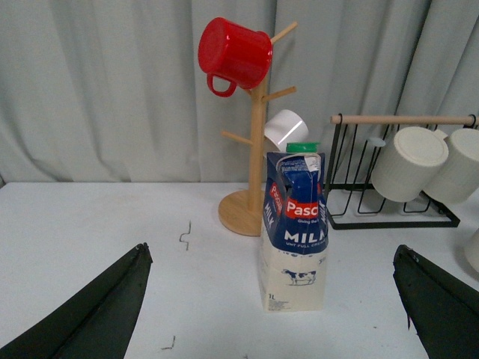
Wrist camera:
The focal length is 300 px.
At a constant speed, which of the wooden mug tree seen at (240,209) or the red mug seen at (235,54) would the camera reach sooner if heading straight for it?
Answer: the red mug
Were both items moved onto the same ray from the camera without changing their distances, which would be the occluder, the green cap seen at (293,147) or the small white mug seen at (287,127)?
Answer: the green cap
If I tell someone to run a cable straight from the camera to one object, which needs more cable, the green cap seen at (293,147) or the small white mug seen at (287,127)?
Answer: the small white mug
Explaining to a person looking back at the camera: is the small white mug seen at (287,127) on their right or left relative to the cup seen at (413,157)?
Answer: right
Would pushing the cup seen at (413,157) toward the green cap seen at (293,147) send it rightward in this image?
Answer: no
